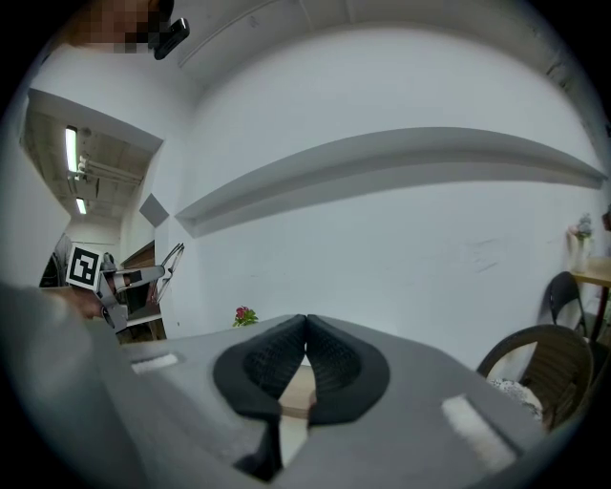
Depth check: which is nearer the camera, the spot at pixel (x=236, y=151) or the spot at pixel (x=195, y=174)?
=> spot at pixel (x=236, y=151)
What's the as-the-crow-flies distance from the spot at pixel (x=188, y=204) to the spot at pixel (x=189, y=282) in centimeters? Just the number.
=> 54.7
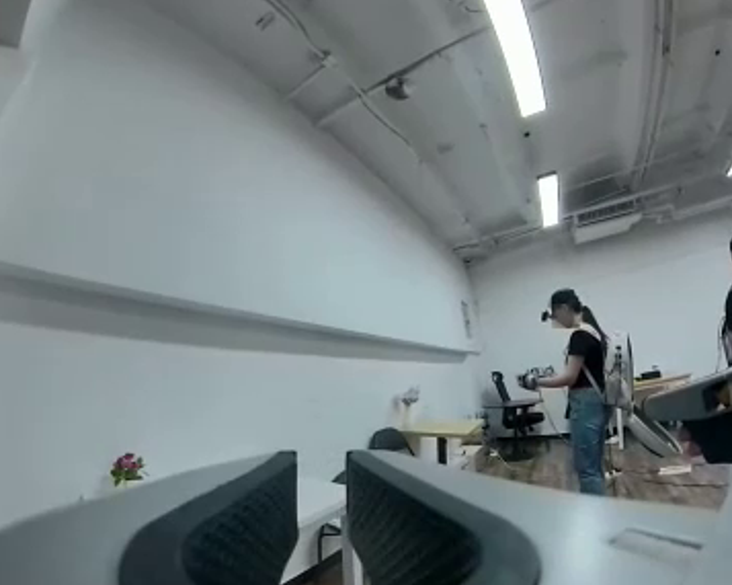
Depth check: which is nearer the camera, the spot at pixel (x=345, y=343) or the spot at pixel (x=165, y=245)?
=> spot at pixel (x=165, y=245)
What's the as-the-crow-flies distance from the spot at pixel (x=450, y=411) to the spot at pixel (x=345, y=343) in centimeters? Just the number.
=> 215.1
